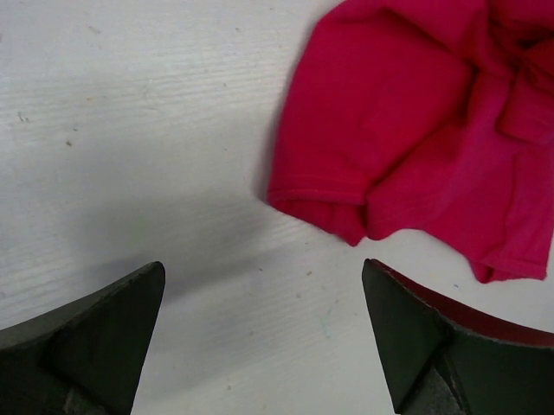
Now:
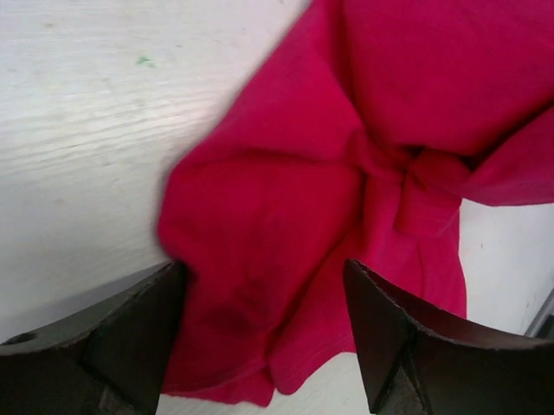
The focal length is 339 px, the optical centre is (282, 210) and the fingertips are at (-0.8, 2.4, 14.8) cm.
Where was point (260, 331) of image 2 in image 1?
[362, 172]
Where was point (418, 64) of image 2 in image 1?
out of view
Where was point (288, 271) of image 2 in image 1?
[391, 142]
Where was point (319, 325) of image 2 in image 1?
[416, 180]
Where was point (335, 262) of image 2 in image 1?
[432, 144]
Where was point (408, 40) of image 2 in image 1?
out of view
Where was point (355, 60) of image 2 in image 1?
out of view
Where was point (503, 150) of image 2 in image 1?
out of view
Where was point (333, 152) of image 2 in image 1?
[453, 35]
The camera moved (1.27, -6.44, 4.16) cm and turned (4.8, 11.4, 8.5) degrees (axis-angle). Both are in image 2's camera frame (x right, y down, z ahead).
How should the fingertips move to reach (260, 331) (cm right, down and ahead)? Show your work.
In image 1: (362, 172)
Lens distortion: small
With the camera's turn undone = (362, 172) rotated by (-4.8, -11.4, -8.5) degrees = (289, 195)
Shift in y = 195 − 331 = -136 px
Pixels from centre = 195 − 210 = -15 px
Depth = (focal length × move down − pixels from centre × move ahead) / shift = (339 × (-6.44) − (-15) × 4.16) / (-136) = (-2183.16 − (-62.4)) / (-136) = -2120.76 / (-136) = 15.6 cm
Right of the camera = (x − centre x) × depth / focal length = (260 − 282) × 15.6 / 339 = -1.0 cm
Down from the camera = (y − centre y) × depth / focal length = (331 − 210) × 15.6 / 339 = 5.6 cm
Offset = (right, down, depth) − fingertips = (-1.0, 5.6, 15.6) − (-0.8, 2.4, 14.8) = (-0.2, 3.2, 0.8) cm
Between the fingers? no
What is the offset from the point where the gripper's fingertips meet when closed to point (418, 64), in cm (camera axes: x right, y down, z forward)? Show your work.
In image 1: out of view, so can't triangulate
Depth by eye ≈ 15.8 cm
Right of the camera = (x − centre x) × depth / focal length = (418 − 282) × 15.8 / 339 = 6.3 cm
Down from the camera = (y − centre y) × depth / focal length = (64 − 210) × 15.8 / 339 = -6.8 cm
Offset = (right, down, depth) − fingertips = (6.3, -6.8, 15.8) − (-0.8, 2.4, 14.8) = (7.1, -9.2, 1.0) cm
Between the fingers? no
